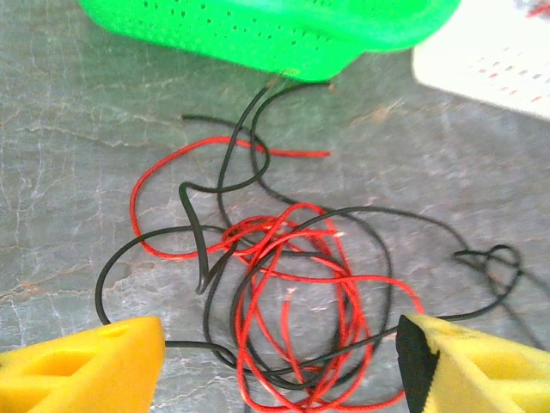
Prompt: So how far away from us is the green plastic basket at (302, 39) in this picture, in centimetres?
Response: 19.7 cm

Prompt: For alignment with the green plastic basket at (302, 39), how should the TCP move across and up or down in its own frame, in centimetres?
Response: 1.5 cm to the right, 7.5 cm up

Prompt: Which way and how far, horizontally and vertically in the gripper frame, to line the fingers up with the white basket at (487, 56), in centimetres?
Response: 13.7 cm to the right, 6.5 cm up

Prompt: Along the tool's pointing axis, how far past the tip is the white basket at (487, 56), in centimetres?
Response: 17.2 cm

